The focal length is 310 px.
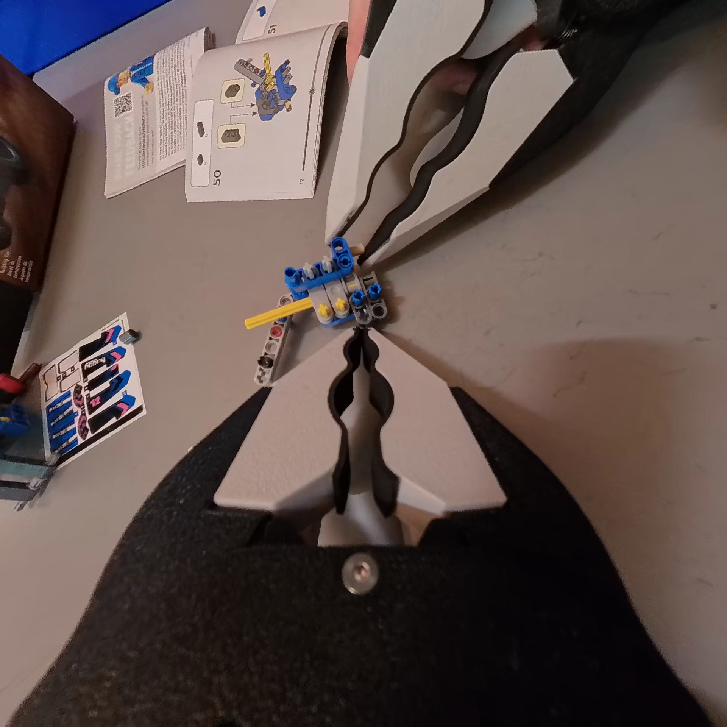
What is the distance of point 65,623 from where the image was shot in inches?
6.51

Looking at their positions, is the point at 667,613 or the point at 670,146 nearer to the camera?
the point at 667,613

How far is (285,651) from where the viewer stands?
42 mm

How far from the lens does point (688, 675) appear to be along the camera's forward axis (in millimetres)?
94

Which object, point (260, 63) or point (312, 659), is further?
point (260, 63)

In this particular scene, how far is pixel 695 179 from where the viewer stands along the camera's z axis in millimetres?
127

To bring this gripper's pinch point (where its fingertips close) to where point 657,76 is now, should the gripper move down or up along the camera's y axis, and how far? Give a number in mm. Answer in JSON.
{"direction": "up", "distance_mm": 119}

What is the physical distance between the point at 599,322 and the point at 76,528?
293 mm

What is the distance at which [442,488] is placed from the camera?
6.7 cm

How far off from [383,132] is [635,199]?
0.372 ft

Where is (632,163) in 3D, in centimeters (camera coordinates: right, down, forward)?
(12.0, -8.9, 13.6)

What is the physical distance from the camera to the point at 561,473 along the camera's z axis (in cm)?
11.7

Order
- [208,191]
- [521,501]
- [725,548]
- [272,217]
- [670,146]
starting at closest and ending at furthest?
[521,501]
[725,548]
[670,146]
[272,217]
[208,191]

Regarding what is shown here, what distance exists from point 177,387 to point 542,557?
19.3 cm

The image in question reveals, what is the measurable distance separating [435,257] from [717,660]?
172 millimetres

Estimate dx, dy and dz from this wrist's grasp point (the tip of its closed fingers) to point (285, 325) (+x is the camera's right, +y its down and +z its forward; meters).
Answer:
(-0.040, -0.005, 0.003)

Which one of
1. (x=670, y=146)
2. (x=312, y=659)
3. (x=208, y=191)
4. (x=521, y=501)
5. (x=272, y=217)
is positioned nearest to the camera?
(x=312, y=659)

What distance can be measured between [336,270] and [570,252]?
104mm

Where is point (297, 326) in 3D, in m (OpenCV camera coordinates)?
(-0.037, -0.021, 0.168)

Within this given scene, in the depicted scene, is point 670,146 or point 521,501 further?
point 670,146

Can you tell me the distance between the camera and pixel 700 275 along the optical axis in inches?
4.67

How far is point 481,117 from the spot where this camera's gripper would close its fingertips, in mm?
97

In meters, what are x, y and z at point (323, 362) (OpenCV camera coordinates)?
(-0.014, 0.000, 0.108)

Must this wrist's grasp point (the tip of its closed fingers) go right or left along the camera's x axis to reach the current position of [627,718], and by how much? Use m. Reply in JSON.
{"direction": "right", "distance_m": 0.032}

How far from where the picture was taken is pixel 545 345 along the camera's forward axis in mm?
129

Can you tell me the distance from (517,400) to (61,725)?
0.138m

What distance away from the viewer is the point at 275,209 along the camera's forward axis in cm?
19.3
